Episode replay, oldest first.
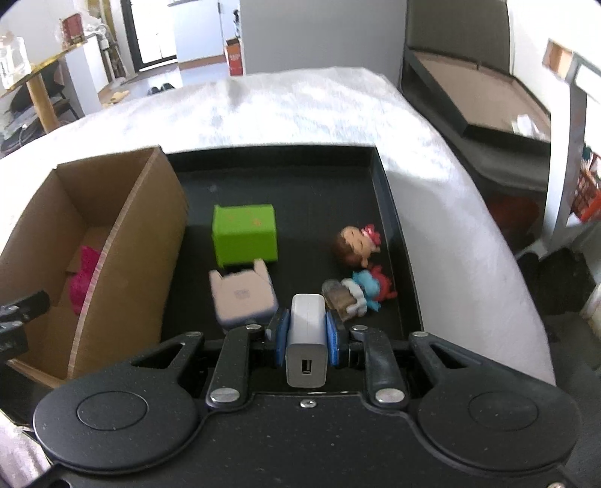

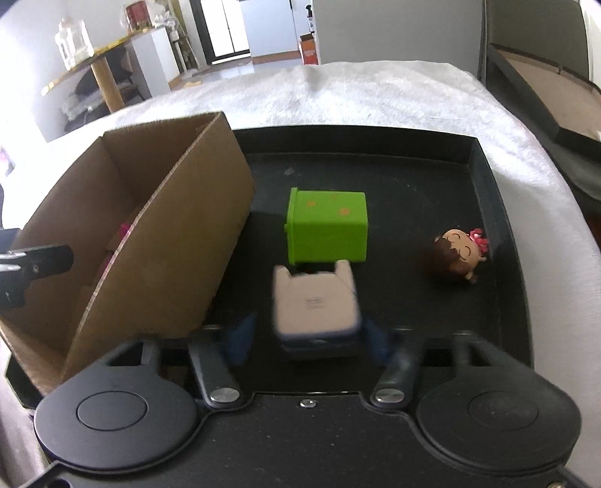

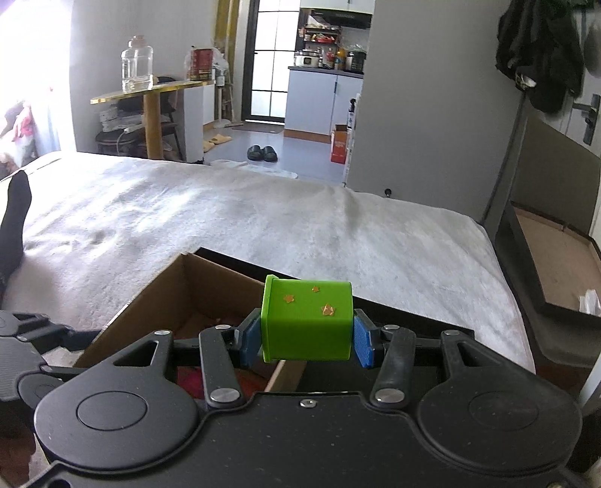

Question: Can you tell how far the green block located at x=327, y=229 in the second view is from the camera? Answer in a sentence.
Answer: By my estimate, the green block located at x=327, y=229 in the second view is 151mm from the camera.

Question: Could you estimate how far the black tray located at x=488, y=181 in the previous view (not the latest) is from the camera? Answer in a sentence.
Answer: From the lens, the black tray located at x=488, y=181 in the previous view (not the latest) is about 179mm away.

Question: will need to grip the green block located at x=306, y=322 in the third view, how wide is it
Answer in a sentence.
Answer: The green block located at x=306, y=322 in the third view measures 40mm across.

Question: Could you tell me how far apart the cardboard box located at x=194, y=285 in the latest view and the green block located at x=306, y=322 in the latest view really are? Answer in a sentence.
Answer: From the cardboard box located at x=194, y=285 in the latest view to the green block located at x=306, y=322 in the latest view it is 194mm.

